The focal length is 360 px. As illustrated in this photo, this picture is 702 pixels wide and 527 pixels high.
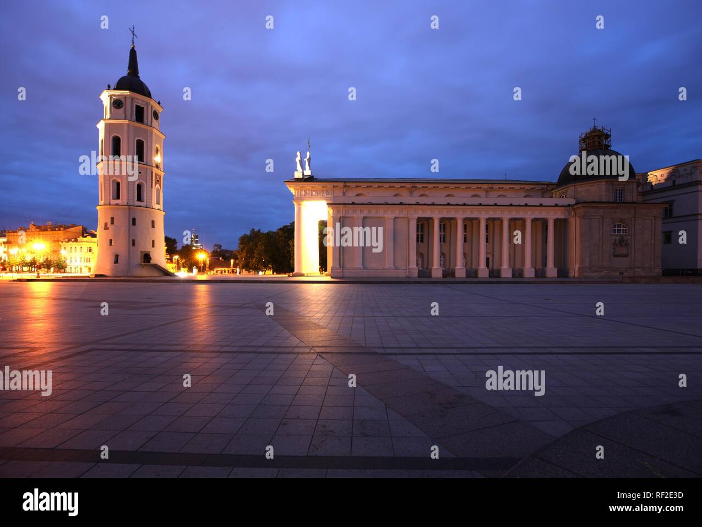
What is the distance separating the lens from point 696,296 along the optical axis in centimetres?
2269

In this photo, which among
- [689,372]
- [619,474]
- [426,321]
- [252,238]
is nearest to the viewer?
[619,474]

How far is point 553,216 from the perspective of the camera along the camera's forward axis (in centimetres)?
5047

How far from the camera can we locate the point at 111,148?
47.7 m

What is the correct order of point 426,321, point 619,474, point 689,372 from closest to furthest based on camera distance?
point 619,474 → point 689,372 → point 426,321

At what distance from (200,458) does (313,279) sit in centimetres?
3822

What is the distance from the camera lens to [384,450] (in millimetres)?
3743

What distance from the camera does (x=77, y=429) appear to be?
169 inches

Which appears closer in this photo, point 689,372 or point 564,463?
point 564,463

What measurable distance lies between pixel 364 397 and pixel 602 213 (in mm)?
56471

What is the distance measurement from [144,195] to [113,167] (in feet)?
15.8

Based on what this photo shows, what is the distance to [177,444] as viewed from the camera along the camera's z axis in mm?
3881

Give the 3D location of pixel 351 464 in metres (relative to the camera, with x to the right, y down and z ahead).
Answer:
(0.00, 1.96, 3.49)

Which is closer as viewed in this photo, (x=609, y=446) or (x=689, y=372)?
(x=609, y=446)

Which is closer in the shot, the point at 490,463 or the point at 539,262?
the point at 490,463

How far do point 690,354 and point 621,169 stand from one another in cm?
5617

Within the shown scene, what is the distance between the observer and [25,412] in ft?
15.8

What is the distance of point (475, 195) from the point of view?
59763 mm

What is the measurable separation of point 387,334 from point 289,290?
17870 millimetres

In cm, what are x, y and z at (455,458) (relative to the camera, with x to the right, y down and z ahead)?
(104, 195, 357)

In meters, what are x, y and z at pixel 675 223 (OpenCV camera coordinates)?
(49.81, -6.10, 54.50)

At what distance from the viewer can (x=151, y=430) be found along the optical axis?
4243 mm
